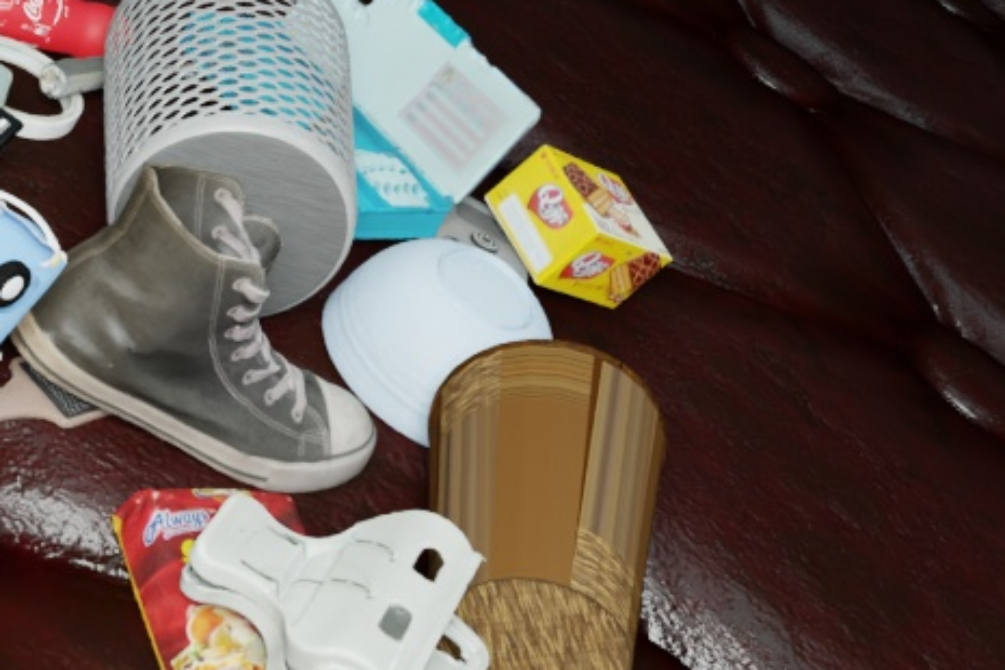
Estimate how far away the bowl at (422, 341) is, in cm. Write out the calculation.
Endpoints: (353, 393), (506, 260)
Physical size ≈ 12.4 cm
Size in the image = √((506 − 353)² + (393 − 260)²) = 203 px
Focal length ≈ 1980 px
Distance from the camera = focal length × physical size ÷ size in the image = 1980 × 12.4 ÷ 203 = 120.9 cm
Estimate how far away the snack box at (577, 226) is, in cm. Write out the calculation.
Endpoints: (530, 153), (625, 300)
Physical size ≈ 12.3 cm
Size in the image = √((625 − 530)² + (300 − 153)²) = 175 px
Distance from the camera = focal length × physical size ÷ size in the image = 1980 × 12.3 ÷ 175 = 139.2 cm
